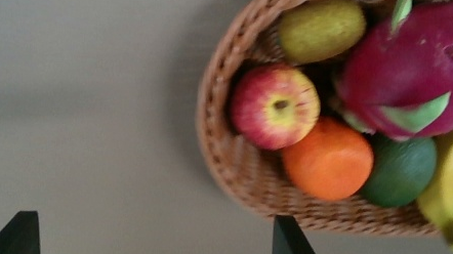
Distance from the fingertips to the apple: 17.9 cm.
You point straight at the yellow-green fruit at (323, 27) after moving 11.6 cm right and 9.5 cm up.
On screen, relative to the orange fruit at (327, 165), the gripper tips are lower.
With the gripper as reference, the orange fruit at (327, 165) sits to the right.
